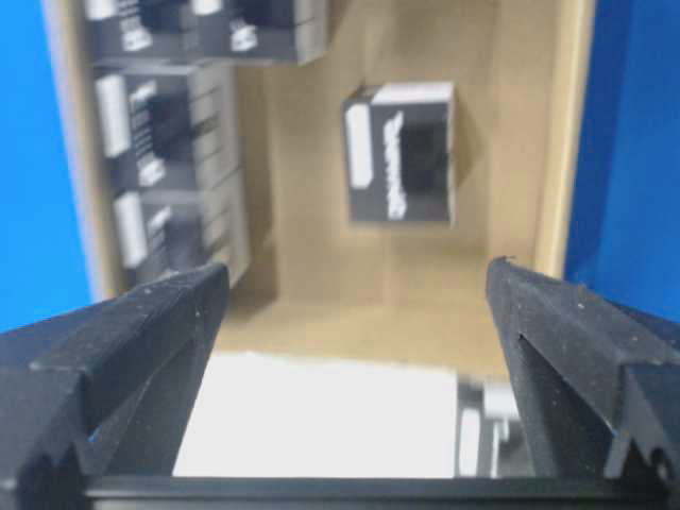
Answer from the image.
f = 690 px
Prompt: Given point column 237, row 307 and point column 513, row 328, return the one farther from the camera.
Response: point column 237, row 307

Prompt: How much further from the lens than point column 226, row 51 is point column 483, row 228 in cm? No need to be exact. Just the number.
Response: 6

Prompt: Camera distance of point column 68, row 99 in cm? No need to be exact. Just the number.
Response: 32

Prompt: Range to point column 594, row 235 in cm? No need to be exact. Just the number.
Response: 38

Prompt: How much distance separates the camera from point column 38, row 65 in cm? No need to be exact. Just the number.
Response: 40

